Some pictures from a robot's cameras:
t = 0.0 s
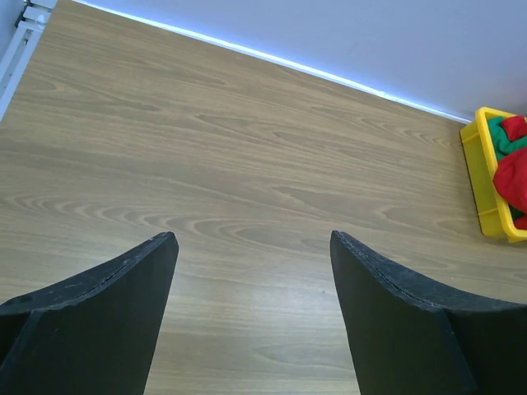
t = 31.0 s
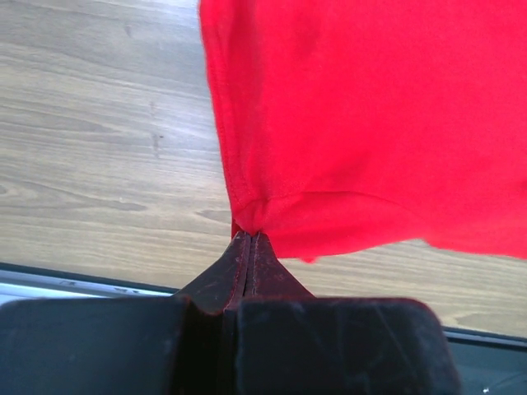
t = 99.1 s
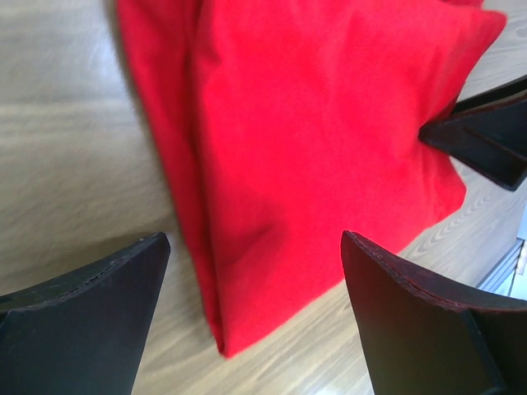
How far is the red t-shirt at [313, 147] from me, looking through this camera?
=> 17.8 cm.
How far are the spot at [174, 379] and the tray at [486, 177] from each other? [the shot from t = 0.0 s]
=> 59.4 cm.
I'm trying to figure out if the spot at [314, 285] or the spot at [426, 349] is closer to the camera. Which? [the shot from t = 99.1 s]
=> The spot at [426, 349].
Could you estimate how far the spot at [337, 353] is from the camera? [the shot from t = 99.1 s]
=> 30.0 cm.
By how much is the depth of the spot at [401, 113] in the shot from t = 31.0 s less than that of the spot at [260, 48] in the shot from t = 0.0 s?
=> 30.7 cm.
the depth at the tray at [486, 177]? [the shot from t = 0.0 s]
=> 57.2 cm.
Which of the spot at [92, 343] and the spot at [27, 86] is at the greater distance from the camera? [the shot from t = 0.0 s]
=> The spot at [27, 86].
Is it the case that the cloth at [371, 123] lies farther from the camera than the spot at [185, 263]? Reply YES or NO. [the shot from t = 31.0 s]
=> NO.
